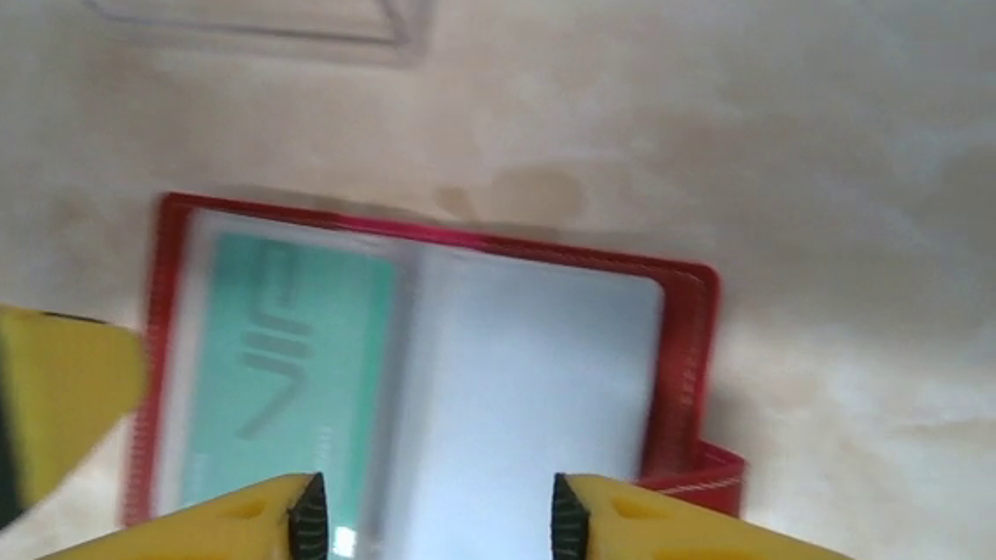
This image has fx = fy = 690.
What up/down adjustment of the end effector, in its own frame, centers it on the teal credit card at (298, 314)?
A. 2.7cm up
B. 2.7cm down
B. 2.7cm down
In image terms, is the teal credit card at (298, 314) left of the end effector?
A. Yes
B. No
A. Yes
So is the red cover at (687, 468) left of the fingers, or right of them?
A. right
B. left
A. right
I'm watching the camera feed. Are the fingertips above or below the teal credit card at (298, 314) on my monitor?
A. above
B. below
B. below
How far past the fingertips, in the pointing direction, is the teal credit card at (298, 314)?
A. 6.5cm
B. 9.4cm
B. 9.4cm
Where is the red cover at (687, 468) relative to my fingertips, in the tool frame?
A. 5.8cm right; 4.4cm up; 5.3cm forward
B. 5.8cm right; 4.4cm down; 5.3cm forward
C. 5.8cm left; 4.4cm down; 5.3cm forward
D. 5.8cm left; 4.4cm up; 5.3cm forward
B. 5.8cm right; 4.4cm down; 5.3cm forward
